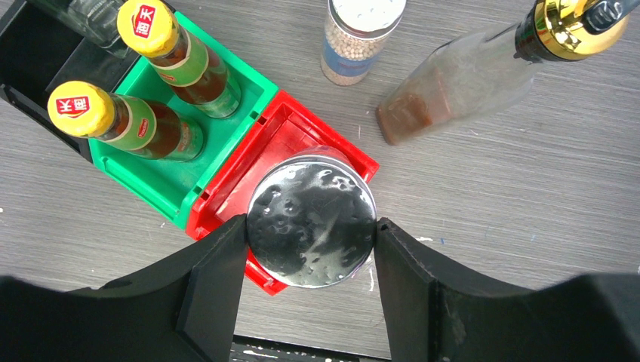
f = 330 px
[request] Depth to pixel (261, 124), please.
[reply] 0.316 m.
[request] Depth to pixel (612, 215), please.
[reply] 0.402 m.
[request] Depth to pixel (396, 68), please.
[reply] 0.388 m.
